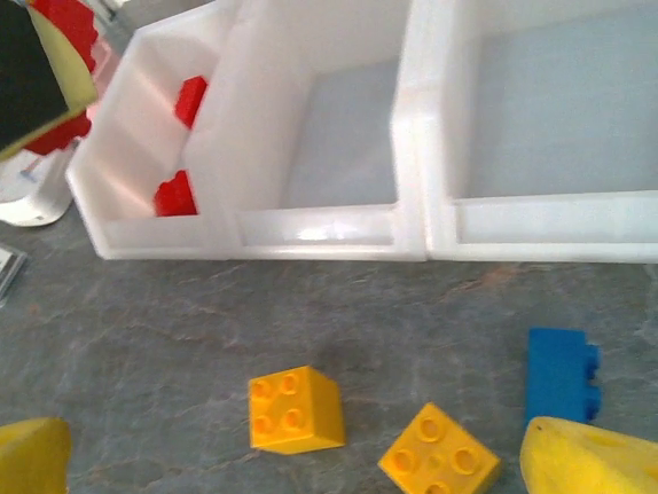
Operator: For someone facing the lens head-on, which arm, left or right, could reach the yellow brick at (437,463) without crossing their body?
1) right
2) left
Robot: 2
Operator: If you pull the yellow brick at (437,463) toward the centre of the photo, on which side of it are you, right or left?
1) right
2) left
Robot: 2
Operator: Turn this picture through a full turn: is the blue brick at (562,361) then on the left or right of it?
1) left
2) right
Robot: 2
